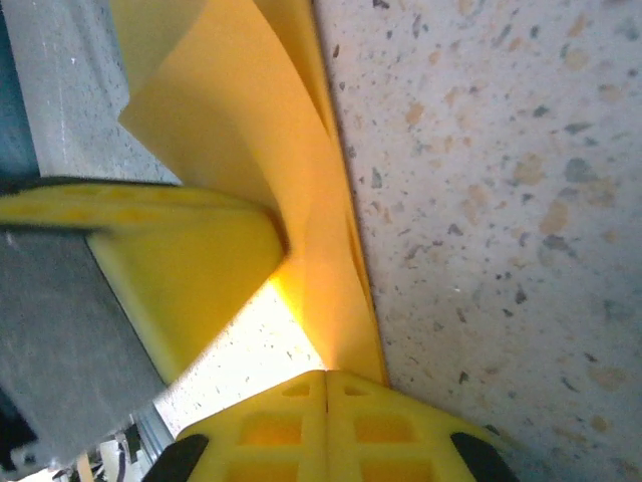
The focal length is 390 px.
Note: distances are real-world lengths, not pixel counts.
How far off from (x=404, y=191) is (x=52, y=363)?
3.00 inches

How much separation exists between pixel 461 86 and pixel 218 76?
61 millimetres

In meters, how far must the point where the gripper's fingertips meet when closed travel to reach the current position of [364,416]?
0.024

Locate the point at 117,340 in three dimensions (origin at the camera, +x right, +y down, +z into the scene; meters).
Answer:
(-0.040, 0.019, 0.077)

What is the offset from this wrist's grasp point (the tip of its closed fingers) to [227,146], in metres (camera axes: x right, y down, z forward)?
(-0.026, -0.060, 0.007)

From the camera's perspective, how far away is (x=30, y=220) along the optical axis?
76 mm

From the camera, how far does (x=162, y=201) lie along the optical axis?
0.318 feet

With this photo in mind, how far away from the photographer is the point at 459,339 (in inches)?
2.59

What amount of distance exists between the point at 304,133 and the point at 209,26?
0.124ft

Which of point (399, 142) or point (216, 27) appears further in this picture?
point (216, 27)

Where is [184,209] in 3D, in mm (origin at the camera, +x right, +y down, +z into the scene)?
(-31, -8, 88)

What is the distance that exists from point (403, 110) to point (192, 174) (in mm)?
76

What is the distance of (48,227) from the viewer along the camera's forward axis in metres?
0.073

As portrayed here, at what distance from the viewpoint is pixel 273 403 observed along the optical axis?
7.4cm

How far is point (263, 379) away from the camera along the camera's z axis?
0.128 meters

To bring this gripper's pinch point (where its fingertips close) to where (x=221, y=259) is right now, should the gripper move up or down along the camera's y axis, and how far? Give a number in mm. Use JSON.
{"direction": "up", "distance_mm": 31}

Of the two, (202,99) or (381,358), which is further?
(202,99)

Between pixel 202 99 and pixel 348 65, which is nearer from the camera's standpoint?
pixel 348 65

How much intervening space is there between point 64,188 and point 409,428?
4.09 inches

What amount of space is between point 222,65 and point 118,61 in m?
0.114

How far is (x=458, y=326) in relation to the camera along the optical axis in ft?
0.215

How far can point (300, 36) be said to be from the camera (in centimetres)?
7.6

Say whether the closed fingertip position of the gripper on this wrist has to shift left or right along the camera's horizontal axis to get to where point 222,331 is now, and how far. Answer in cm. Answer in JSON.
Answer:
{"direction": "left", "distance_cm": 2.4}

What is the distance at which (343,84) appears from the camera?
7.4 centimetres

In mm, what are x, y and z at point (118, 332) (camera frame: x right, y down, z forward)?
(-40, 17, 76)
